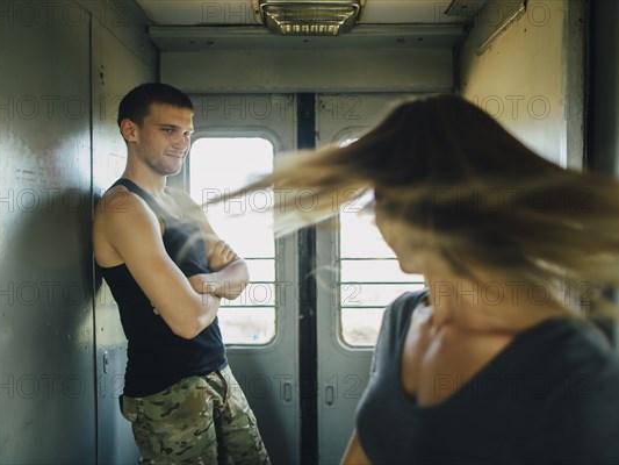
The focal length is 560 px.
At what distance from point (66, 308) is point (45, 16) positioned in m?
1.07

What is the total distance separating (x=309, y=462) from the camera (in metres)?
3.41

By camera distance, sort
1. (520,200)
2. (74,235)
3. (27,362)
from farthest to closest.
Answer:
(74,235)
(27,362)
(520,200)

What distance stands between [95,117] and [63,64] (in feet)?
1.02

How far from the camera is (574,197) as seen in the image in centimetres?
91

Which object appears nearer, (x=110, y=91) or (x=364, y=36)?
(x=110, y=91)

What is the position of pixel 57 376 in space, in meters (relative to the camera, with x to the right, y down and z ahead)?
(-0.93, 0.53, 2.06)

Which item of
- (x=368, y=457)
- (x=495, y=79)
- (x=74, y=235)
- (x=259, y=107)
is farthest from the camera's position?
(x=259, y=107)

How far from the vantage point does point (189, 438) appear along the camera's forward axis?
2181mm

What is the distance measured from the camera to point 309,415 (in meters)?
3.42

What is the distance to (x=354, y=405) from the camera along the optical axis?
3386 mm

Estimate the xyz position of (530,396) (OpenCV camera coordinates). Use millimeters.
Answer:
(345, 257, 868)

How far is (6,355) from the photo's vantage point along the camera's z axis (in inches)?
67.7

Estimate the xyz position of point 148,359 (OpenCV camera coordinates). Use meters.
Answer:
(-0.64, 0.51, 2.23)

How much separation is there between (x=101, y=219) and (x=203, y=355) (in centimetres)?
69

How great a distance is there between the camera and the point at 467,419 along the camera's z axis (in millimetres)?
918

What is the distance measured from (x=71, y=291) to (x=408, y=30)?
2.16 metres

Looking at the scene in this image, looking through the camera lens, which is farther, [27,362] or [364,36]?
[364,36]

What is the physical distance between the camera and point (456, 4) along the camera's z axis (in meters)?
2.77

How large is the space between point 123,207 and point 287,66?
1504mm

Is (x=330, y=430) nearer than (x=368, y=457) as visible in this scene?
No

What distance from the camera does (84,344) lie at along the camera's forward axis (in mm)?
2312

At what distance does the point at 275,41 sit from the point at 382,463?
2605 millimetres
